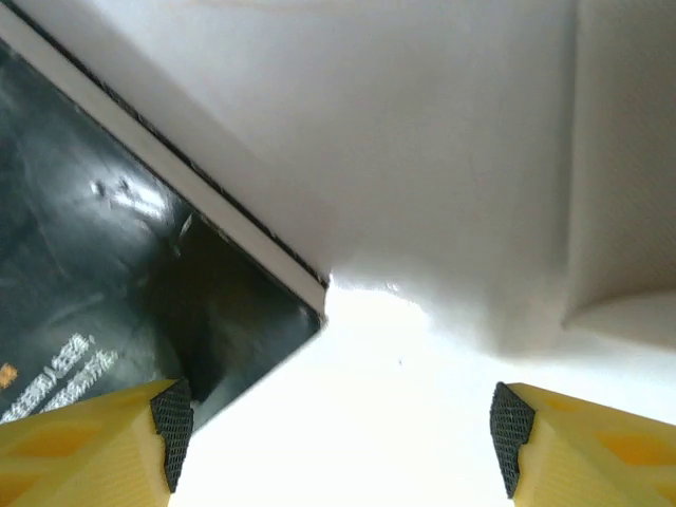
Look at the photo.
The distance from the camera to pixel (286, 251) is 92 millimeters.
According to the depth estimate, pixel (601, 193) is 80 millimeters from the camera.
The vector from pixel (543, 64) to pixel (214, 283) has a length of 76 millimeters.
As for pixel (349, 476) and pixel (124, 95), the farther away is pixel (349, 476).
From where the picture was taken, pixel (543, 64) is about 73 millimeters away.
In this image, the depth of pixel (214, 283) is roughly 88 millimeters.
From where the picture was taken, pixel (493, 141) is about 79 millimeters away.
